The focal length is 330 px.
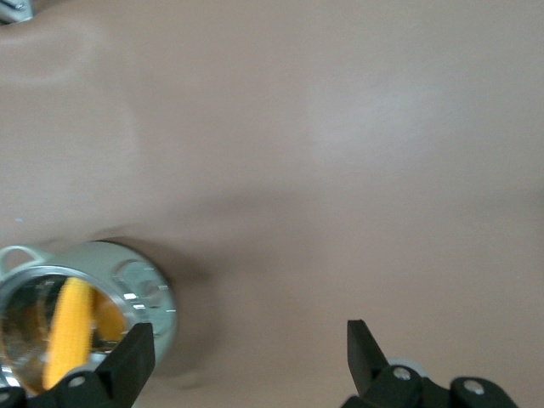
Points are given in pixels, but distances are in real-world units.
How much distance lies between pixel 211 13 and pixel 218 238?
0.35 m

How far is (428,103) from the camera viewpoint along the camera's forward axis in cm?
48.4

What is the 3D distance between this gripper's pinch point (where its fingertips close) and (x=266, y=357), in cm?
45.4

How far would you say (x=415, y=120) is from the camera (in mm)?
489

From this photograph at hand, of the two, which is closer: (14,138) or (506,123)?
(506,123)

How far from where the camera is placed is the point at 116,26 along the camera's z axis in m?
0.51

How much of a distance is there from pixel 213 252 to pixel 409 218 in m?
0.32

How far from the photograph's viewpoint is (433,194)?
503 millimetres

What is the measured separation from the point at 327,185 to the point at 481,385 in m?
0.43

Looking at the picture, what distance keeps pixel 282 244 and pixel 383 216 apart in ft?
0.55

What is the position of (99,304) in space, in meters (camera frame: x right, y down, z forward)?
(-0.276, 0.158, 0.517)

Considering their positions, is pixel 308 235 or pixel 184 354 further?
pixel 184 354

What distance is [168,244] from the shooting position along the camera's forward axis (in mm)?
555

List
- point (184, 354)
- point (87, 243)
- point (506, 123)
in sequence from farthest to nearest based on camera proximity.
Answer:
point (184, 354) > point (87, 243) > point (506, 123)

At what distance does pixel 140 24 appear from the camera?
50.3cm

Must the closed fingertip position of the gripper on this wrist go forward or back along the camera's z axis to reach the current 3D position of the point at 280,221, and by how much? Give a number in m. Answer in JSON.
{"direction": "forward", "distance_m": 0.368}

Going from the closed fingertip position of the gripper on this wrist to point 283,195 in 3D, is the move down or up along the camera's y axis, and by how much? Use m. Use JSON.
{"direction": "up", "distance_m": 0.075}

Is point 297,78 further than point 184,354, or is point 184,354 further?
point 184,354

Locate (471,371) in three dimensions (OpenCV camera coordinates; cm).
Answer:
(32.7, 27.6, 54.0)

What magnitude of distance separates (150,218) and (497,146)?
0.55 m

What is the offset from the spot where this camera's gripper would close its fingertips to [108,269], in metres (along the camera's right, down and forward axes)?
(-0.224, 0.030, 0.299)

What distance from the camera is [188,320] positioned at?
573 millimetres

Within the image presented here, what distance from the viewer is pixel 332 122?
501 mm

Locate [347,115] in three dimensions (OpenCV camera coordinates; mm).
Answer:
(111, -136, 497)

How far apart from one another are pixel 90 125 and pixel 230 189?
254 millimetres

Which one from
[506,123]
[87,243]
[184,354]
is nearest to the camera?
[506,123]

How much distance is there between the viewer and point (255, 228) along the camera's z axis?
537mm
